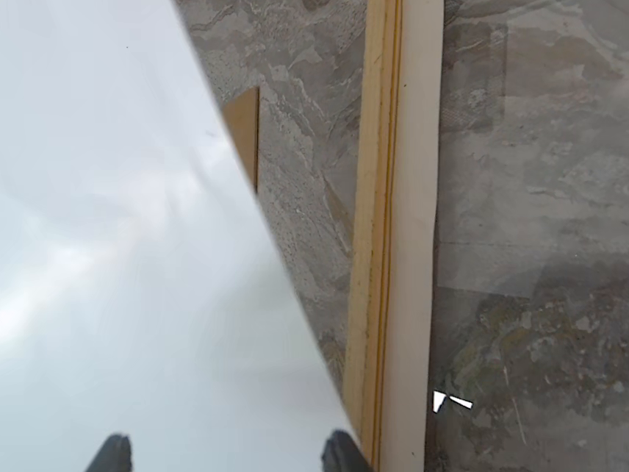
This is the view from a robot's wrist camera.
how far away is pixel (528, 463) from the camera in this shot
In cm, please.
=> 21.5 cm, roughly.
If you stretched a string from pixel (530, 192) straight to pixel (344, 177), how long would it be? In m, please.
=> That's roughly 0.114 m.
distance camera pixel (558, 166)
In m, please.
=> I'd say 0.212 m.
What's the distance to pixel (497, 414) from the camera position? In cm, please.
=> I'd say 22.5 cm.
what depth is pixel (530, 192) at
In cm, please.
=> About 22.0 cm from the camera.
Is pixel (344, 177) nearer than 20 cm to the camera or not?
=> no
